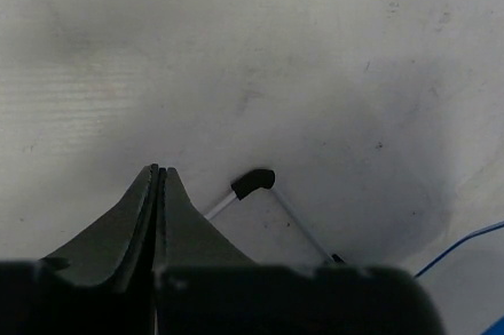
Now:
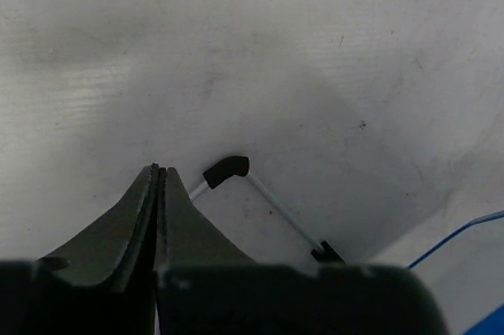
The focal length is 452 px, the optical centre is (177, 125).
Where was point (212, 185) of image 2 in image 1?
[240, 197]
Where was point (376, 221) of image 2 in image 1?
[383, 237]
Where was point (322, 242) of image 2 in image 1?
[333, 255]
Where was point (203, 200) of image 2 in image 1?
[228, 210]
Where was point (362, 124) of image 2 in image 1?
[379, 145]
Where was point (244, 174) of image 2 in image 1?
[269, 187]
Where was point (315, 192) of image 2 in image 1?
[331, 207]
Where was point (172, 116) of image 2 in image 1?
[207, 129]
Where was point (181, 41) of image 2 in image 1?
[222, 60]
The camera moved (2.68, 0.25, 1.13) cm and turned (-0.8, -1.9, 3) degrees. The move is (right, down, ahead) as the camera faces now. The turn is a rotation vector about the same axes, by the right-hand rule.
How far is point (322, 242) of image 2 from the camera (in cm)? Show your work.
Match in image 1: (333, 255)
Lens distortion: small
With the camera's turn undone = (333, 255) rotated by (0.8, 1.9, -3) degrees = (356, 241)
Parallax in x = 356 − 322 = 34 px
Pixels from centre = 356 − 177 = 179 px
Depth = (focal length × move right − pixels from centre × move ahead) ÷ parallax = (452 × 2.68 − 179 × 1.13) ÷ 34 = (1211.36 − 202.27) ÷ 34 = 1009.09 ÷ 34 = 29.7 cm
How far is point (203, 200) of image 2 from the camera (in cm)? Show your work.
Match in image 1: (228, 210)
Lens distortion: small
With the camera's turn undone = (228, 210) rotated by (0.8, 1.9, -3) degrees = (247, 201)
Parallax in x = 247 − 203 = 44 px
Pixels from centre = 247 − 177 = 70 px
Depth = (focal length × move right − pixels from centre × move ahead) ÷ parallax = (452 × 2.68 − 70 × 1.13) ÷ 44 = (1211.36 − 79.1) ÷ 44 = 1132.26 ÷ 44 = 25.7 cm
